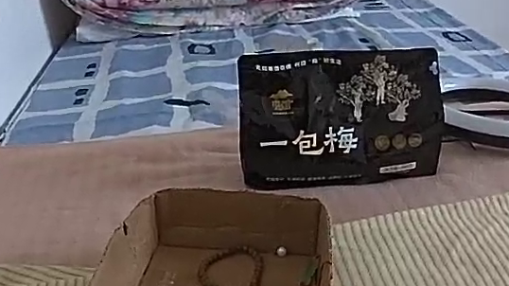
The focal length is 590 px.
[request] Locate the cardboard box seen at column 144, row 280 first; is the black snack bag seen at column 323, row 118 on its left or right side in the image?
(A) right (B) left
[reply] A
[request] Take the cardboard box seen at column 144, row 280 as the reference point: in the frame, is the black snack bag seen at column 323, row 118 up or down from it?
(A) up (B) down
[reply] A
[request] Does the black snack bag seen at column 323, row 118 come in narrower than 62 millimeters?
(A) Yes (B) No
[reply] B
